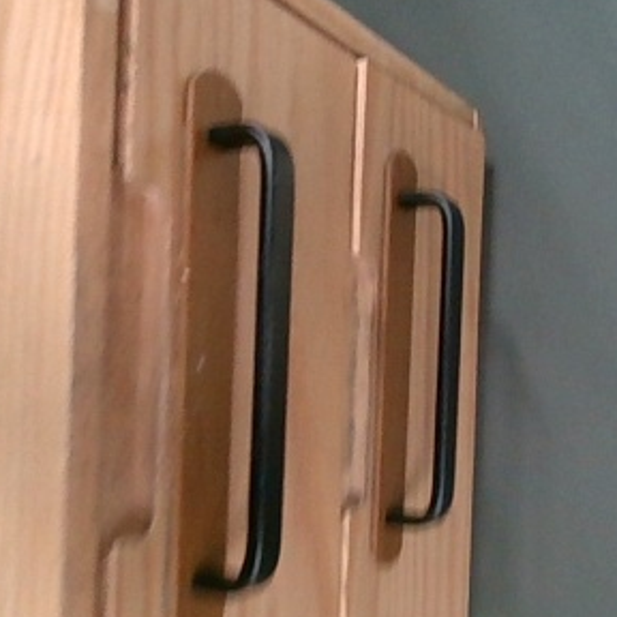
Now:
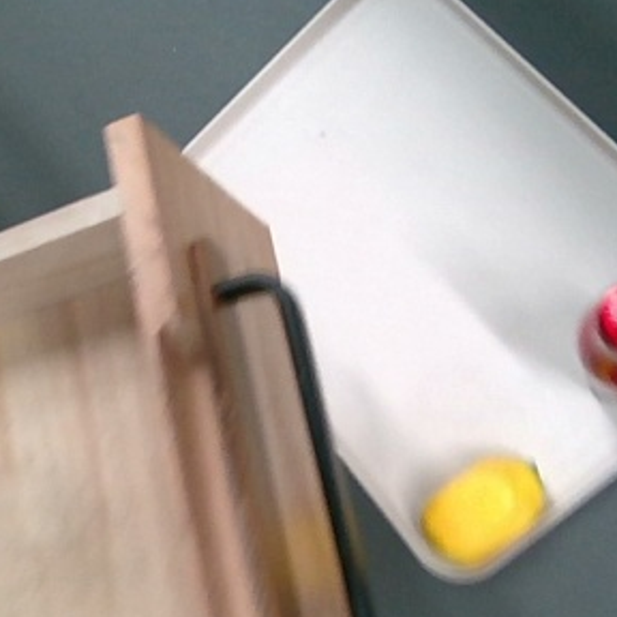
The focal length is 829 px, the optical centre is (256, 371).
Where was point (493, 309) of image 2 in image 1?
out of view
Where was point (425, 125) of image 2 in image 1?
out of view
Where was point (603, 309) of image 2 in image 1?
out of view
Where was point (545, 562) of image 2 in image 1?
out of view
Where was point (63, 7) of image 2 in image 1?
out of view
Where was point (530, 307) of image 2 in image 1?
out of view
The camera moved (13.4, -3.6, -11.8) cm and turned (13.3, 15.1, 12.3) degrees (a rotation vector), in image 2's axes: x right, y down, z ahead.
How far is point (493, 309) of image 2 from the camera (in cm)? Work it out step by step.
In image 1: out of view, so can't triangulate
Estimated depth ≈ 54.7 cm
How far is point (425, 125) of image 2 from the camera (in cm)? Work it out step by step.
In image 1: out of view, so can't triangulate
Estimated depth ≈ 57.8 cm
